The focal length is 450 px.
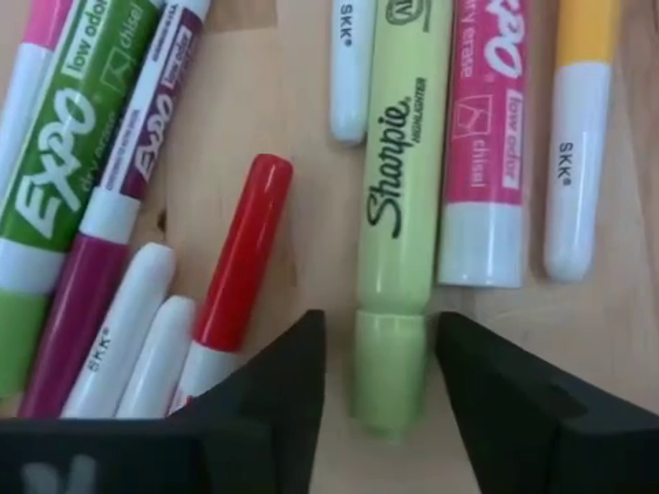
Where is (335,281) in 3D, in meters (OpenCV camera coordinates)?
(0.001, 0.008, 0.099)

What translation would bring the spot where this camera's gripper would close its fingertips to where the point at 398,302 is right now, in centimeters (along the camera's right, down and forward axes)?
(0.0, -0.8, -2.1)

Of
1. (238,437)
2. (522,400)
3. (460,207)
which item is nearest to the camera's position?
(238,437)

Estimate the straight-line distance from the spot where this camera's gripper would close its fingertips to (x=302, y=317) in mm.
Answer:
22

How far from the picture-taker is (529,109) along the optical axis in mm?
99

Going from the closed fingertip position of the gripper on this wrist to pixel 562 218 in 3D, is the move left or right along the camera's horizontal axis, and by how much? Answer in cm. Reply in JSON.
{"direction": "right", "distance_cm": 3.4}

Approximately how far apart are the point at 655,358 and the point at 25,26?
162mm

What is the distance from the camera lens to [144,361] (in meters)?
0.096

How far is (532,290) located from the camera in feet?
0.318

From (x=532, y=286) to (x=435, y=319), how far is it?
0.022m

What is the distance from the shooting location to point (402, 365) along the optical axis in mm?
89

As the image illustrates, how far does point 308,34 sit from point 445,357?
7.9 centimetres

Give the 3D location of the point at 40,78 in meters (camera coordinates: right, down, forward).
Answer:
(-0.062, -0.036, 0.097)

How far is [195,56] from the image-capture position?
10.3 cm

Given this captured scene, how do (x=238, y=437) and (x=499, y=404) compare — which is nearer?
(x=238, y=437)

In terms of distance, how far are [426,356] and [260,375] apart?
4.1 cm

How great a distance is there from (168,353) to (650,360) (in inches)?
4.15

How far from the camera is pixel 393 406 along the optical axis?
89 mm

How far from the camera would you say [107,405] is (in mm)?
96

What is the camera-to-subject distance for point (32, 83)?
0.318 feet

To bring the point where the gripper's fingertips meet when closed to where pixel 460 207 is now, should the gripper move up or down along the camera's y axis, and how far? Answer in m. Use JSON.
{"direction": "up", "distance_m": 0.027}

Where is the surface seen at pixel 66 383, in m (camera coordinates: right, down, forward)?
(-0.055, 0.029, 0.094)

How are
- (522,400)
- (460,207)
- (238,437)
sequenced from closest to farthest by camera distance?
(238,437) → (522,400) → (460,207)

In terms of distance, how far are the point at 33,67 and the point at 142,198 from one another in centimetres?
3.5

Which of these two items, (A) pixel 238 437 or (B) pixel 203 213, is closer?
(A) pixel 238 437

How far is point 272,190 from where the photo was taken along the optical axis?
94mm
